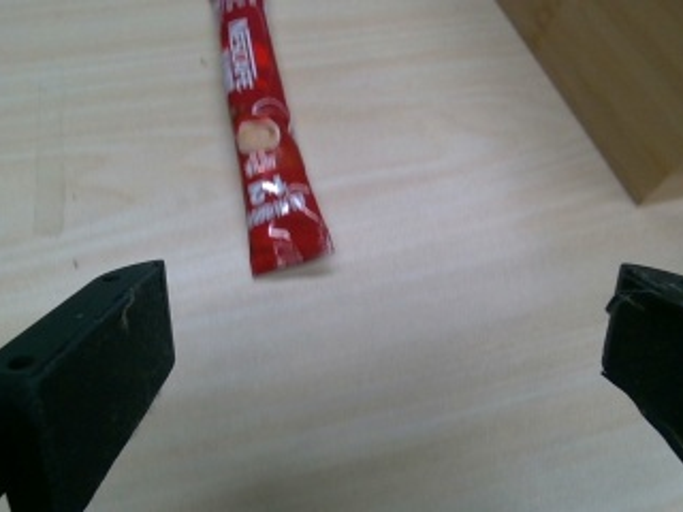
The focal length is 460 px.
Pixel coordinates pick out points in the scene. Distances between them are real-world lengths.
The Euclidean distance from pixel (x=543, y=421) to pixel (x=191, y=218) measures 5 inches.
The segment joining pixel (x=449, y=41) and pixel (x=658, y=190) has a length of 4 inches.
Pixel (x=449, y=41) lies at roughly 8 inches from the camera.
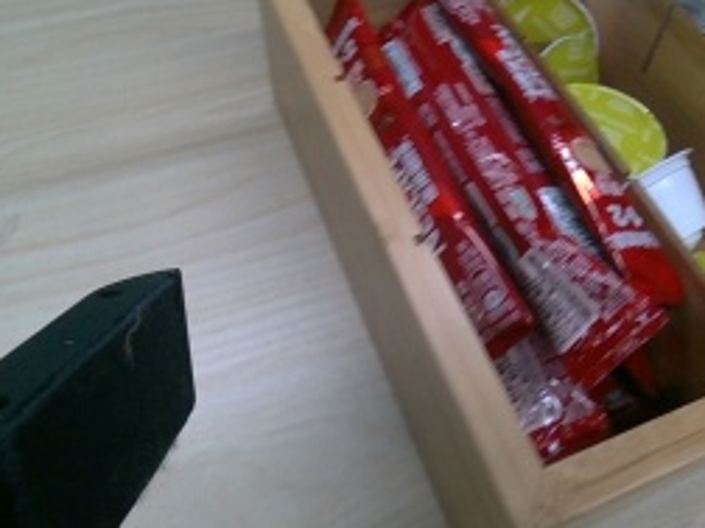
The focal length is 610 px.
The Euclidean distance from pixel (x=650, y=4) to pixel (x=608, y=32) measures 1 inch.
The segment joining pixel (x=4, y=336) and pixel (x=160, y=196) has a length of 3 inches.
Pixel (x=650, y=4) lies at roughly 9 inches from the camera.
